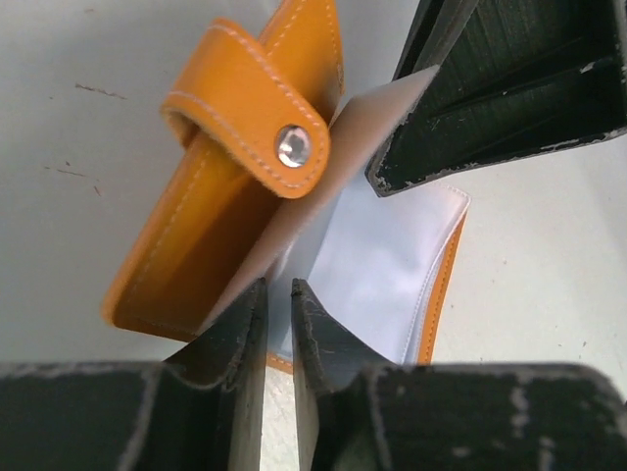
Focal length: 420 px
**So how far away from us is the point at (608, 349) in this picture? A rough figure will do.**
Around 28 cm

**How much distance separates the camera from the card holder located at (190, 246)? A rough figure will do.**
Around 11 cm

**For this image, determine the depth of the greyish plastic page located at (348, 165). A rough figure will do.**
Around 11 cm

